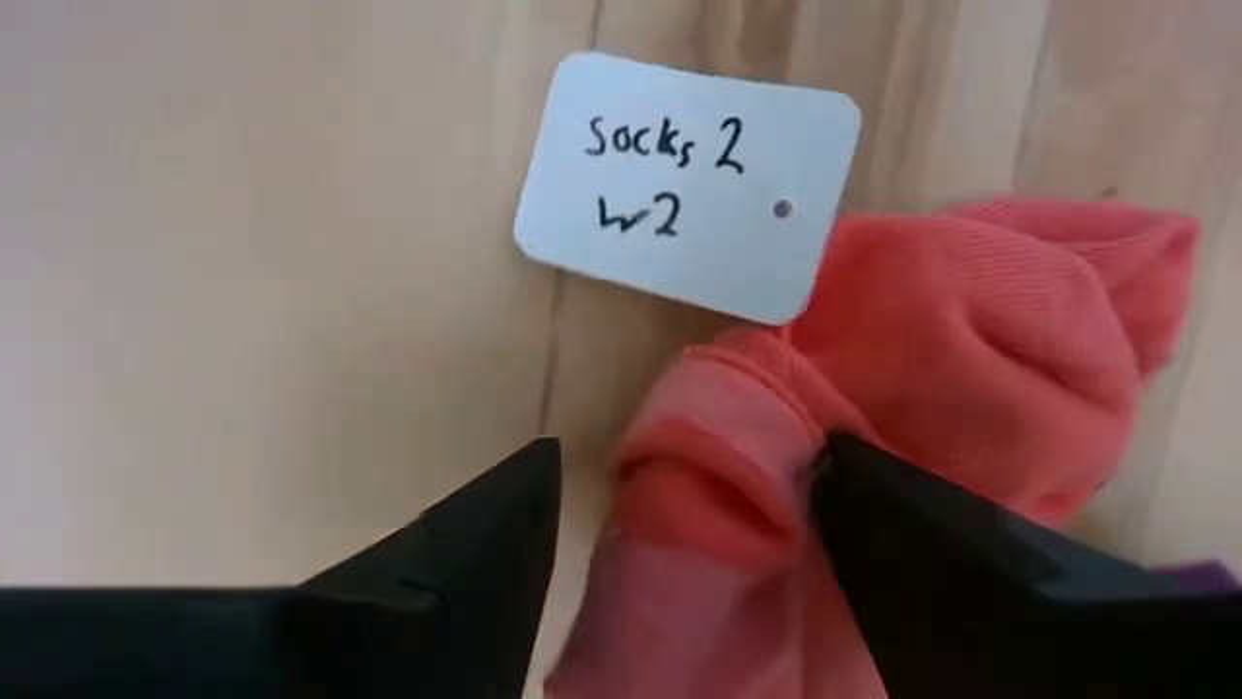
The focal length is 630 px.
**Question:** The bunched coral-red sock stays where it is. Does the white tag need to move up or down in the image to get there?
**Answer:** Down

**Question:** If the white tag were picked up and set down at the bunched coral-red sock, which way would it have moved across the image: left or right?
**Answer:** Right

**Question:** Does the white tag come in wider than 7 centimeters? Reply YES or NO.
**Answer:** NO

